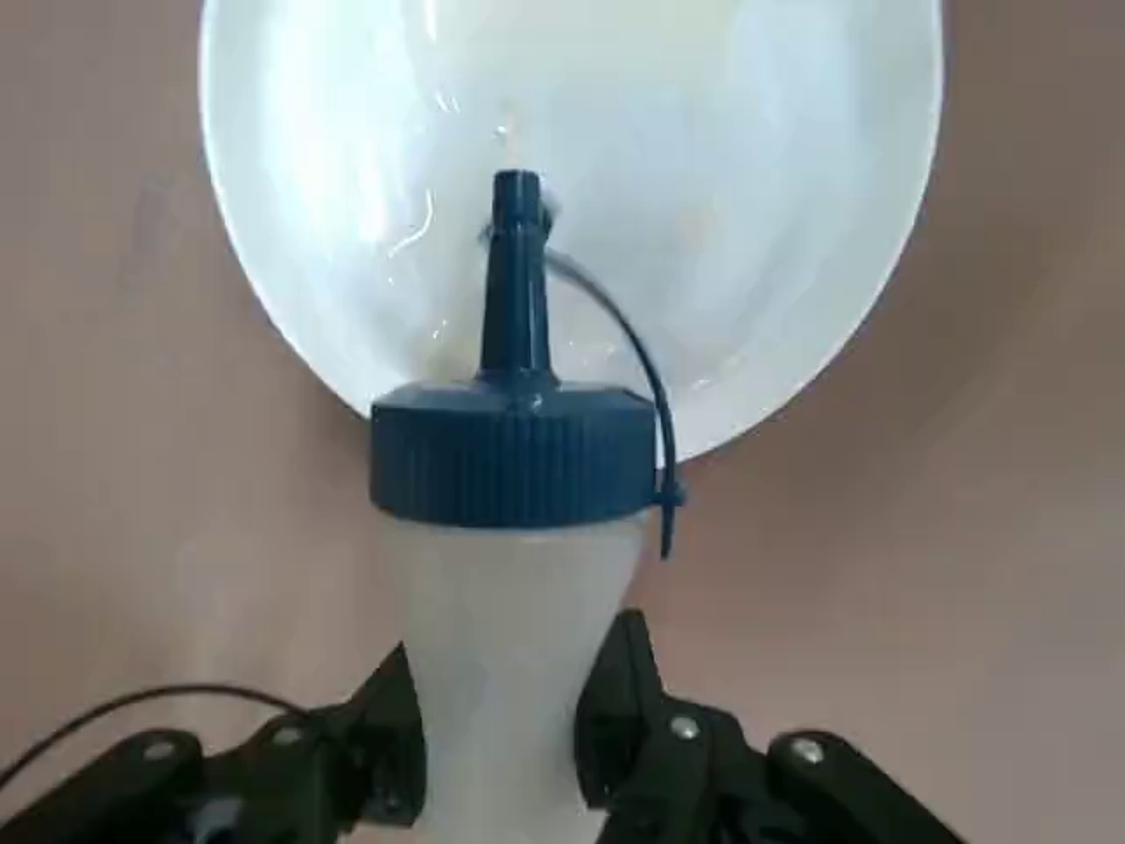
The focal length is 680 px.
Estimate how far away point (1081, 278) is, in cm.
23.0
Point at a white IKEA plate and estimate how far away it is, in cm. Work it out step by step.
Position in the image: (732, 150)
Edges: (229, 228), (909, 228)
Apparent span = 909 − 229 = 680 px
True span ≈ 18.0 cm
Depth = focal length × true span / apparent span = 680 × 18.0 / 680 = 18.0 cm
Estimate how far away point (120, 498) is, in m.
0.215
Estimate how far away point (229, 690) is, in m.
0.256
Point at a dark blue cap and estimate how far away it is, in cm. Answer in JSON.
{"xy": [514, 447], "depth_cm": 9.5}
